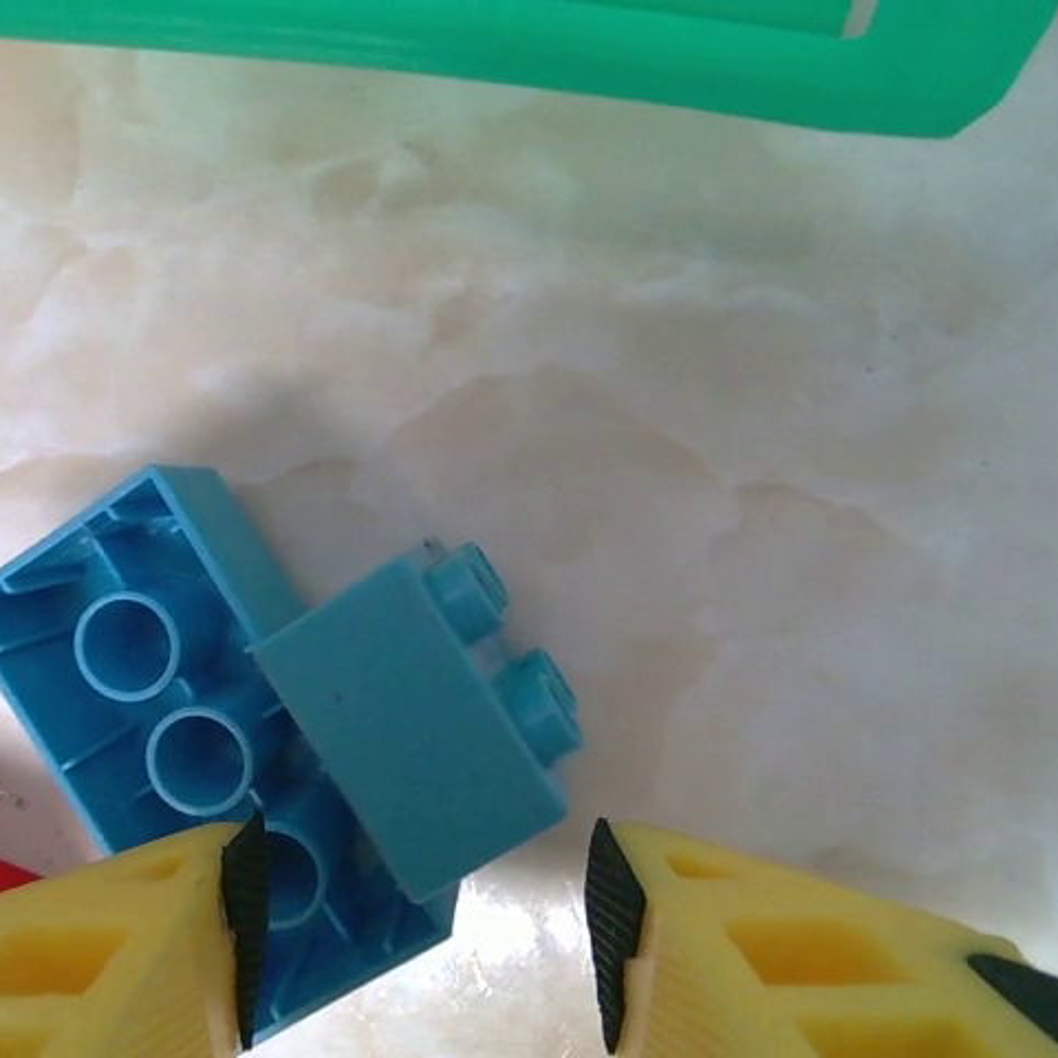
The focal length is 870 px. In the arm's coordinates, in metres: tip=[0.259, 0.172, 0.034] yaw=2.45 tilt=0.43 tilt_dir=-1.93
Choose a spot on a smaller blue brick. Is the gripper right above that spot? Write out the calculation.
Smaller blue brick: at (411, 730)
Where the gripper would land: (427, 865)
Error right in the image ≈ -0.001 m
Error up in the image ≈ 0.016 m
Image right, in the arm's axes = (cos(yaw), sin(yaw)) = (cos(2.45), sin(2.45)) = (-0.770, 0.638)
Image up, in the arm's axes = (-sin(yaw), cos(yaw)) = (-0.638, -0.770)
Move = error right · image right + error up · image up = -0.001 · (-0.770, 0.638) + 0.016 · (-0.638, -0.770) = (-0.009, -0.013) m
Goal = tip + move = (0.259, 0.172) + (-0.009, -0.013) = (0.250, 0.159) m
Distance to move = √((-0.009)² + (-0.013)²) = 0.016 m
Lined up (within 0.02 m)? 0.016 < 0.02, so yes
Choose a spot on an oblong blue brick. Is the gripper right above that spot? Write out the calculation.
Oblong blue brick: at (157, 684)
Where the gripper would land: (427, 865)
Error right in the image ≈ -0.035 m
Error up in the image ≈ 0.017 m
Image right, in the arm's axes = (cos(yaw), sin(yaw)) = (cos(2.45), sin(2.45)) = (-0.770, 0.638)
Image up, in the arm's axes = (-sin(yaw), cos(yaw)) = (-0.638, -0.770)
Move = error right · image right + error up · image up = -0.035 · (-0.770, 0.638) + 0.017 · (-0.638, -0.770) = (0.016, -0.035) m
Goal = tip + move = (0.259, 0.172) + (0.016, -0.035) = (0.275, 0.137) m
Distance to move = √(0.016² + (-0.035)²) = 0.038 m
Lined up (within 0.02 m)? 0.038 ≥ 0.02, so no
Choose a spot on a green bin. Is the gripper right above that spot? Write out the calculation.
Green bin: at (490, 45)
Where the gripper would land: (427, 865)
Error right in the image ≈ 0.008 m
Error up in the image ≈ 0.083 m
Image right, in the arm's axes = (cos(yaw), sin(yaw)) = (cos(2.45), sin(2.45)) = (-0.770, 0.638)
Image up, in the arm's axes = (-sin(yaw), cos(yaw)) = (-0.638, -0.770)
Move = error right · image right + error up · image up = 0.008 · (-0.770, 0.638) + 0.083 · (-0.638, -0.770) = (-0.059, -0.059) m
Goal = tip + move = (0.259, 0.172) + (-0.059, -0.059) = (0.200, 0.113) m
Distance to move = √((-0.059)² + (-0.059)²) = 0.083 m
Lined up (within 0.02 m)? 0.083 ≥ 0.02, so no
